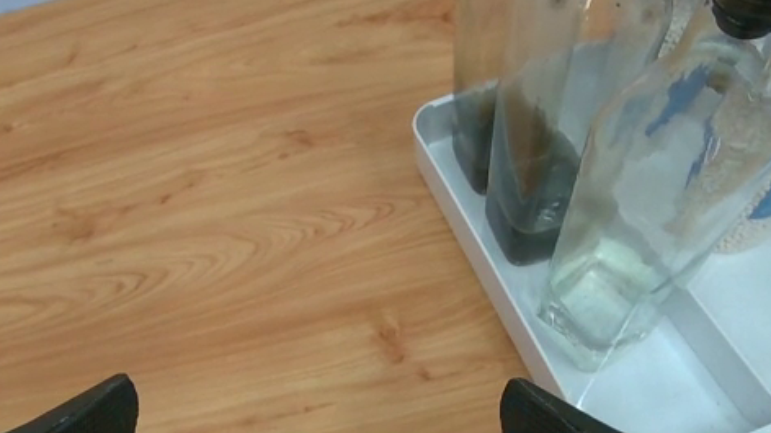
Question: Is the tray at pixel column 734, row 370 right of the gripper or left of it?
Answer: right

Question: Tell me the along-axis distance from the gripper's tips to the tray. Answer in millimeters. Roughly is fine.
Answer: 117

